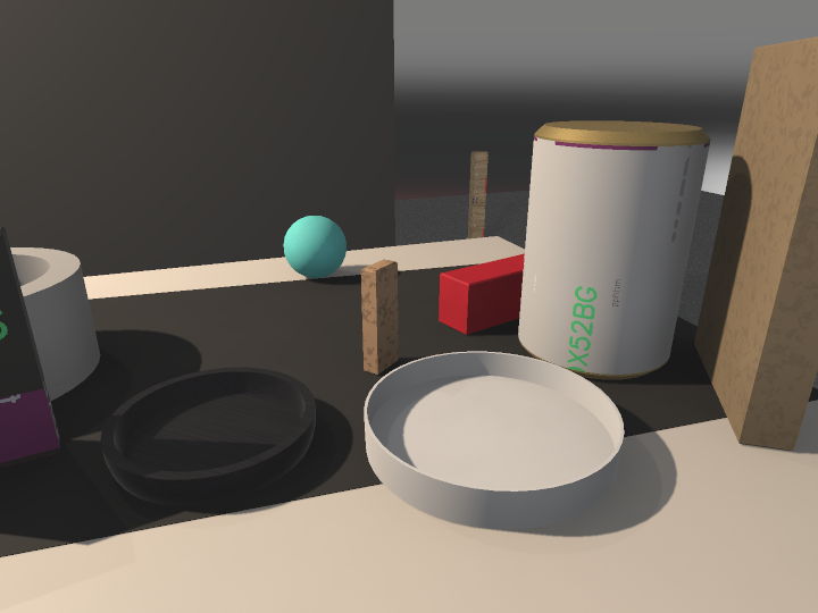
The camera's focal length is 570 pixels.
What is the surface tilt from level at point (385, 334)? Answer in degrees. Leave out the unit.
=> 90
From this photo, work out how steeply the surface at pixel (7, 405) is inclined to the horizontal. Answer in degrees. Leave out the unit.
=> 90
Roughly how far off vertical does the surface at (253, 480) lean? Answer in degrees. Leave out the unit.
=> 10
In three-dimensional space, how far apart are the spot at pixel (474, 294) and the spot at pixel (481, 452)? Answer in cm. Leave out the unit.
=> 11.3
